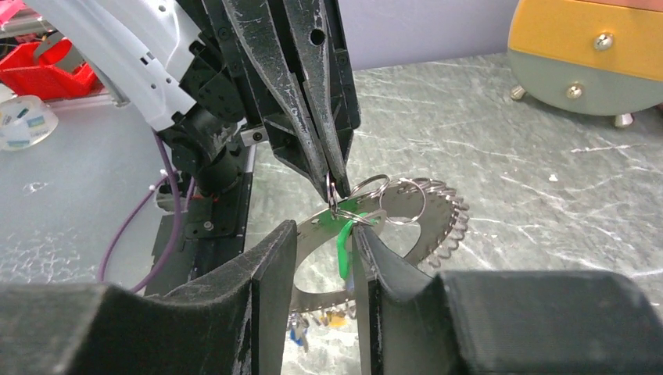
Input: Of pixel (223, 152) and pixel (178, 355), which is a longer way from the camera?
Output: pixel (223, 152)
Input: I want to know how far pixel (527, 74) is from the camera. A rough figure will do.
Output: 52 cm
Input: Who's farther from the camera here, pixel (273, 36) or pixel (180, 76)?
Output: pixel (180, 76)
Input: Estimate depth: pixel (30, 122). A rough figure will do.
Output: 63 cm
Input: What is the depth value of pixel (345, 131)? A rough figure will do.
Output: 21 cm
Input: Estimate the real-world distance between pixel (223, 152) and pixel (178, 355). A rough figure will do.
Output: 45 cm
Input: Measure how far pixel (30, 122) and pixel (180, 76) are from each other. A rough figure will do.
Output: 55 cm
